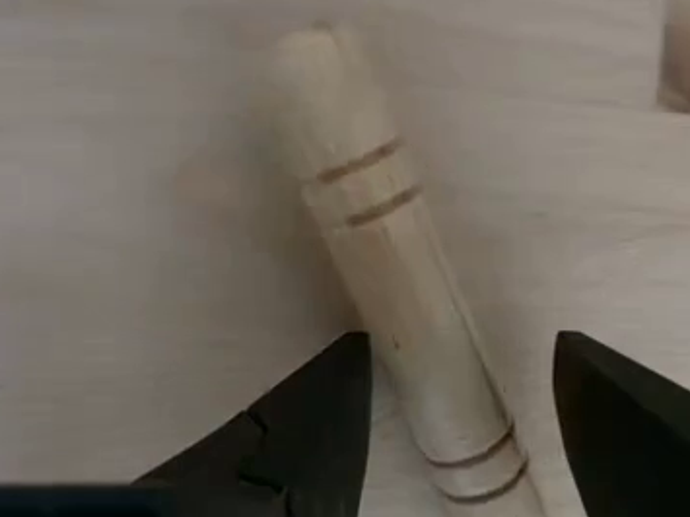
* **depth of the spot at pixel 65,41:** 0.102 meters
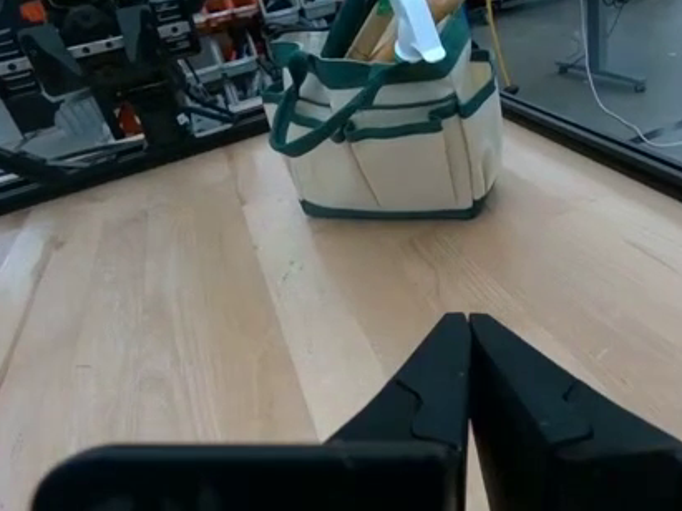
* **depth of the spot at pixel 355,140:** 0.377 meters
